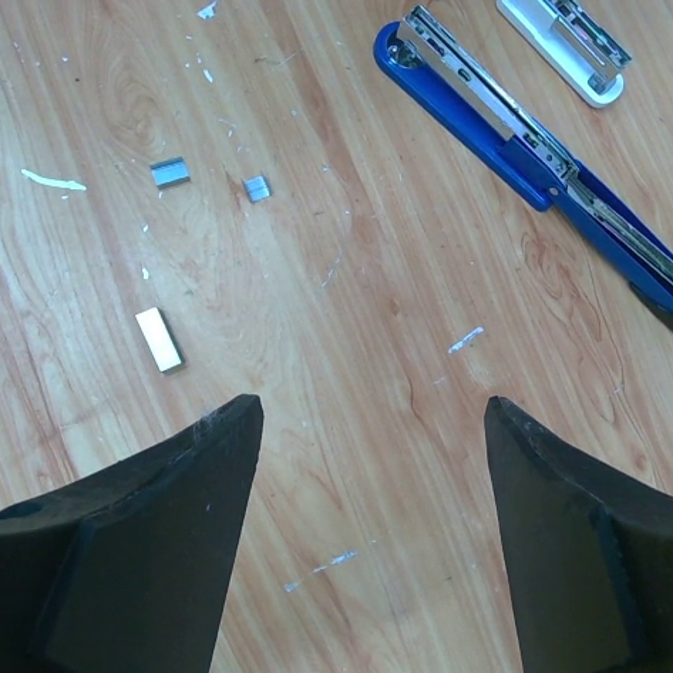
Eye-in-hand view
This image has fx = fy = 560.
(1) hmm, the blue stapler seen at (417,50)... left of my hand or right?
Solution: right
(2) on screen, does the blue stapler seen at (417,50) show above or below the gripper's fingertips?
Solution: above
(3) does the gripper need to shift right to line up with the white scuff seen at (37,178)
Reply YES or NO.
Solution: NO
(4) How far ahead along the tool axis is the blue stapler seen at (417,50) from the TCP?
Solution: around 26.7 centimetres
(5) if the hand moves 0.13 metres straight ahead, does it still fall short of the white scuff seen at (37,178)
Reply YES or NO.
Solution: YES
